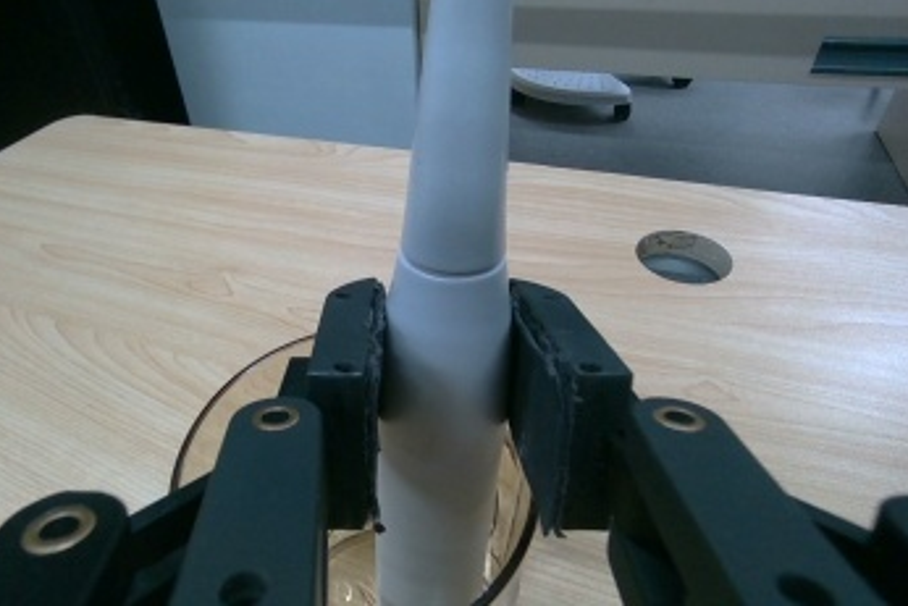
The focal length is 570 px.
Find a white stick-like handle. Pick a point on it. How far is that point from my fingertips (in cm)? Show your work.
Where the fingertips would meet: at (437, 324), depth ≈ 11.2 cm
White stick-like handle: at (450, 289), depth ≈ 8.6 cm
Ahead = object depth - fingertip depth = 8.6 - 11.2 = -2.6 cm
Right of the fingertips ≈ 0.0 cm
Down from the fingertips ≈ -0.7 cm
Distance = sqrt(ahead^2 + right^2 + down^2) = sqrt((-2.6)^2 + 0.0^2 + (-0.7)^2) = 2.7 cm
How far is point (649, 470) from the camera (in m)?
0.063
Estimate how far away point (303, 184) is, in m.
0.410
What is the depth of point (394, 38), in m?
1.276
